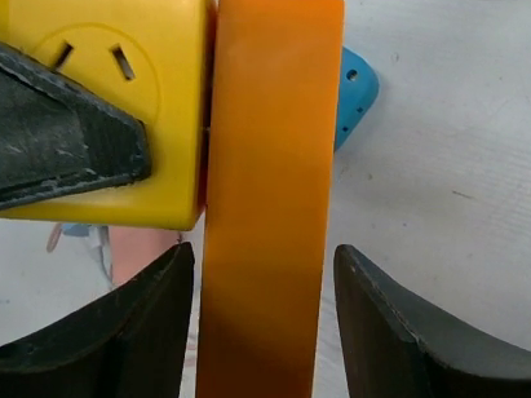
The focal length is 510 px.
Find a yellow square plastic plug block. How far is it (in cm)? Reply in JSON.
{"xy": [125, 31], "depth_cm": 10.7}
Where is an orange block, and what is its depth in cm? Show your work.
Position in the image: (278, 35)
Edges: (205, 240), (324, 249)
Span in the image = √((324 - 205)² + (249 - 240)²) = 119 px
Real span ≈ 2.9 cm
Distance from the camera = focal length · real span / span in the image = 510 · 2.9 / 119 = 12.4 cm
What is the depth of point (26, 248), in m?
0.395
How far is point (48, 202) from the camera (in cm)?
11.3
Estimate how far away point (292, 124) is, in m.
0.119
